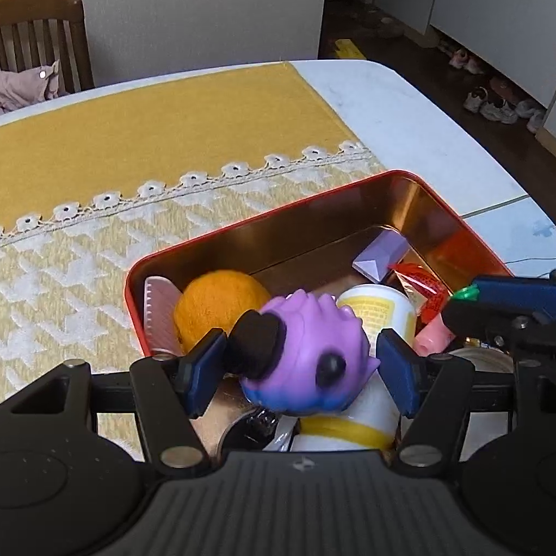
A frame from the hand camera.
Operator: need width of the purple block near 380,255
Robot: approx. 2.1cm
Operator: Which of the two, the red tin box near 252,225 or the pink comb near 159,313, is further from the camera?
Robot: the red tin box
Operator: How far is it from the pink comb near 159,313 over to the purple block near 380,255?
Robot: approx. 13.9cm
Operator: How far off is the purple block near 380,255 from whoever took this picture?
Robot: approx. 25.6cm
